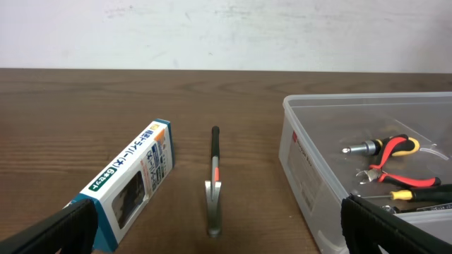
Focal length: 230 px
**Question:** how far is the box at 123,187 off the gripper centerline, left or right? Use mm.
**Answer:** Left 99mm.

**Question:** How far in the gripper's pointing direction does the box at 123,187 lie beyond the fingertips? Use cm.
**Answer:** 10.0cm.

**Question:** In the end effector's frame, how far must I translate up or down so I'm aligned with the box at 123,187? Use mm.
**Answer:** Down 75mm.

